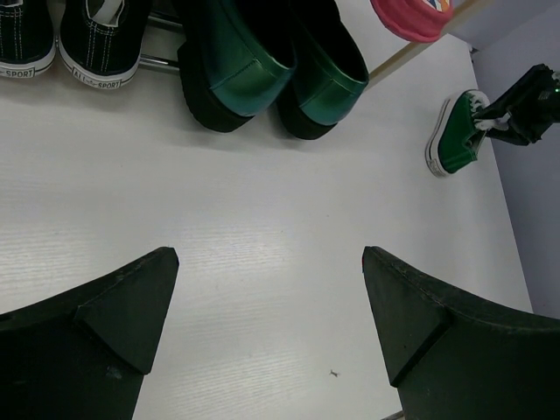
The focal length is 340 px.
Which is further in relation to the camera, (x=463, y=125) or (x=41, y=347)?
(x=463, y=125)

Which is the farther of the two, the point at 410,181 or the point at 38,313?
the point at 410,181

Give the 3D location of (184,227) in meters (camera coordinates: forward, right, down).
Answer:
(0.359, -0.103, 0.014)

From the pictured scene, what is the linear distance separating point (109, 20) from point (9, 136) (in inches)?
5.33

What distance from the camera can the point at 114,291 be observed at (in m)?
0.095

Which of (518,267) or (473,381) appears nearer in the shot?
(473,381)

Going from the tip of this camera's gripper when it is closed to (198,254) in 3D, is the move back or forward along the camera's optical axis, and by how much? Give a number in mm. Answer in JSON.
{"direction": "forward", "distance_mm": 211}

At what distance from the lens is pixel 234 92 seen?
0.314 m

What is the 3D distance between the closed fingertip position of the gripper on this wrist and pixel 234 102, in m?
0.214

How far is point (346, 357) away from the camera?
0.428 m

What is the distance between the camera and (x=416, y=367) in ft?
0.304

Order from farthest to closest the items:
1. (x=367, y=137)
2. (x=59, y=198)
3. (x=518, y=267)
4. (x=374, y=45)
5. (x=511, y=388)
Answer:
(x=518, y=267) > (x=374, y=45) > (x=367, y=137) > (x=59, y=198) > (x=511, y=388)

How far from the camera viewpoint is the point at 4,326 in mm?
67

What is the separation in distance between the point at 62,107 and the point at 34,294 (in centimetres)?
17.4

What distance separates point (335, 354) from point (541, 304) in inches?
21.45

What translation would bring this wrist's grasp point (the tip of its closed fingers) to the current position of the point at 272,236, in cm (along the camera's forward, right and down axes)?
(26.3, -0.6, 1.0)

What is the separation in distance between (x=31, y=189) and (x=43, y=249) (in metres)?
0.054

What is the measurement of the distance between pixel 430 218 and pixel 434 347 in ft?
1.793

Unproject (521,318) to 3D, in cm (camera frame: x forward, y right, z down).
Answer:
(6.8, 4.8, 2.1)

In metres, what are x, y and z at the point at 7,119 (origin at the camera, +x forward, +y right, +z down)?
(0.299, -0.243, -0.084)

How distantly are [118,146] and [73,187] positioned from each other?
0.194 feet

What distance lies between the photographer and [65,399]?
0.075 metres

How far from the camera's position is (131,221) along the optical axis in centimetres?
33.3

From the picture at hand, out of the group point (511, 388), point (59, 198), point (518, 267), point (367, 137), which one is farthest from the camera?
point (518, 267)

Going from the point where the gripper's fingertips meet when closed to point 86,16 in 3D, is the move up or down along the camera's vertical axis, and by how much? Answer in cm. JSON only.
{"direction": "up", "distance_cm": 16.7}

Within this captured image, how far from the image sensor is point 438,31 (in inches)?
11.36

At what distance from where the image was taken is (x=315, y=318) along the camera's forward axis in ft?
1.371
